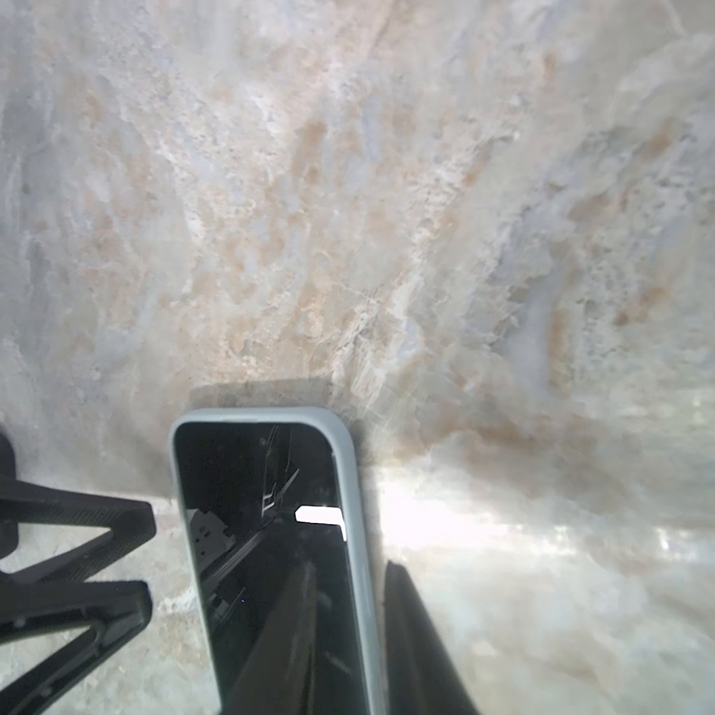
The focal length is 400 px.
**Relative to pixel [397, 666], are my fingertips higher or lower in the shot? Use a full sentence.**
In the shot, the fingertips appear higher than pixel [397, 666].

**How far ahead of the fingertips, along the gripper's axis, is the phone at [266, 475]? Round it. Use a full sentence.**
The remaining forward travel before the fingers are even with the phone at [266, 475] is 0.04 meters.

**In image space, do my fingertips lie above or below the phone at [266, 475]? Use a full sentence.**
In the picture, the fingertips are below the phone at [266, 475].

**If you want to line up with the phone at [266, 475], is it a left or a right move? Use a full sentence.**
In this image, the phone at [266, 475] sits on the gripper's left.

